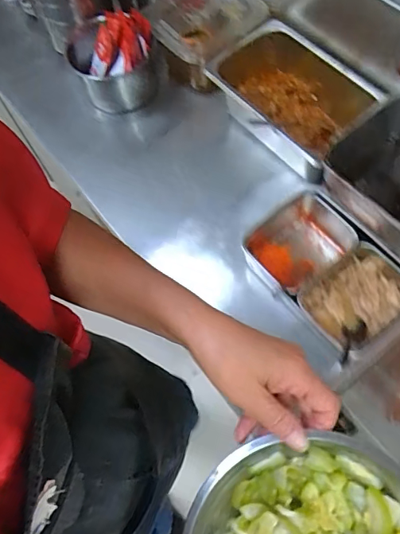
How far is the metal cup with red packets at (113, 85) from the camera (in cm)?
84.5
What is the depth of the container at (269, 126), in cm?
76.0
